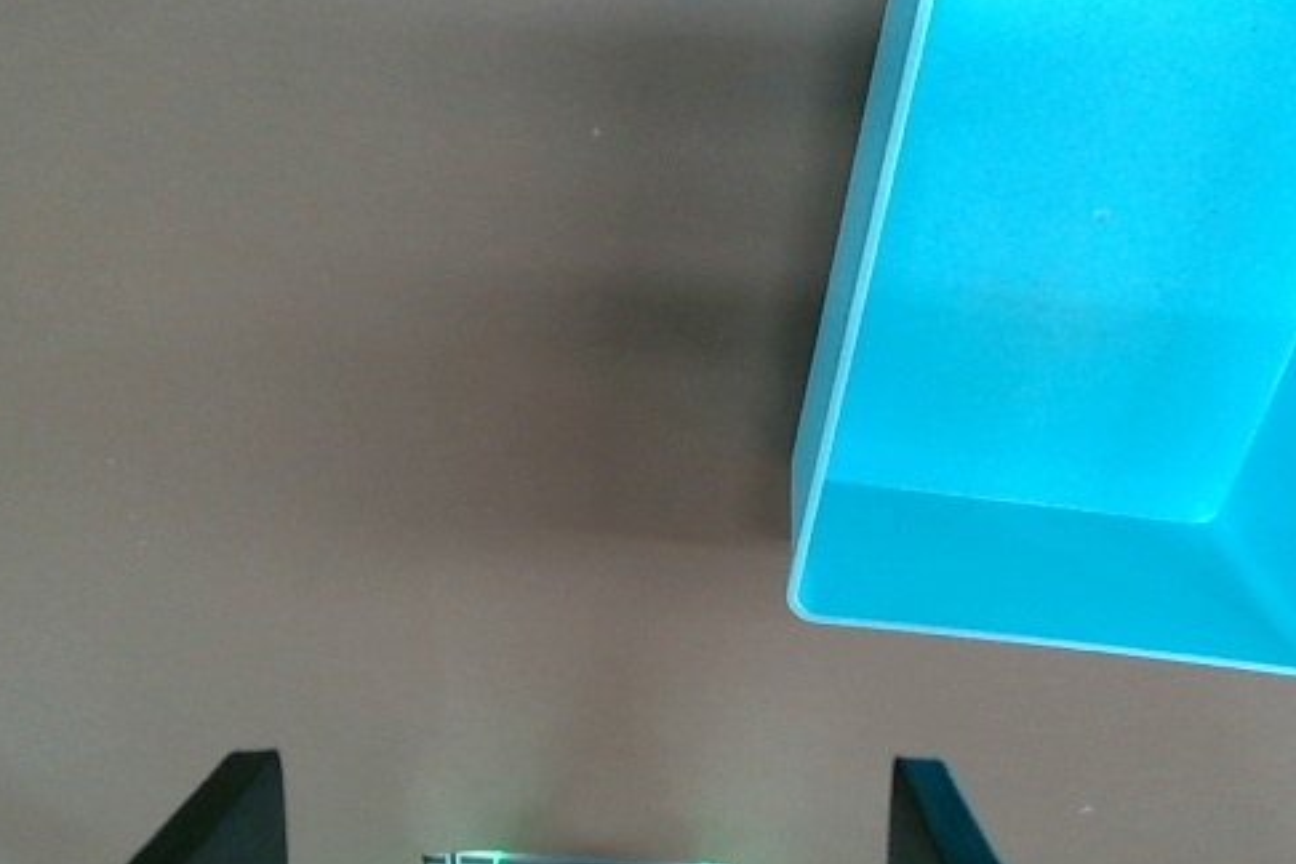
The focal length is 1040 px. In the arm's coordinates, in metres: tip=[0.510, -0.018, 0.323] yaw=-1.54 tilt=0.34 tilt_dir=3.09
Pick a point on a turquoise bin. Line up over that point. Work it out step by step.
Turquoise bin: pixel (1166, 337)
Spot straight below the gripper: (652, 217)
Offset right in the image ≈ 0.236 m
Offset up in the image ≈ -0.057 m
Image right, in the arm's axes = (cos(yaw), sin(yaw)) = (cos(-1.54), sin(-1.54)) = (0.031, -1.000)
Image up, in the arm's axes = (-sin(yaw), cos(yaw)) = (1.000, 0.031)
Move = offset right × image right + offset up × image up = 0.236 × (0.031, -1.000) + (-0.057) × (1.000, 0.031) = (-0.050, -0.238) m
New position = tip + move = (0.510, -0.018) + (-0.050, -0.238) = (0.460, -0.256) m
Distance to move = √((-0.050)² + (-0.238)²) = 0.243 m
Already lined up (within 0.02 m)? 0.243 ≥ 0.02, so no
